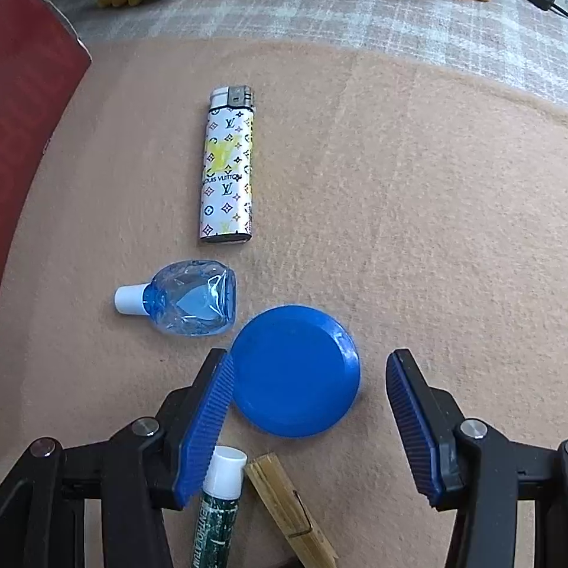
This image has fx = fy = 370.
(1) Would the blue dropper bottle at (x=189, y=297) go between two walls 0.5 inches apart?
1) No 2) Yes
Solution: 1
(2) Need depth of the patterned lighter at (x=229, y=166) from the camera.
1) 3.9 inches 2) 6.1 inches
Solution: 2
(3) Taking depth into account, what's the distance between the blue dropper bottle at (x=189, y=297) and the blue round lid at (x=297, y=370)?
1) 1.2 inches 2) 0.7 inches 3) 2.0 inches 4) 0.4 inches
Solution: 3
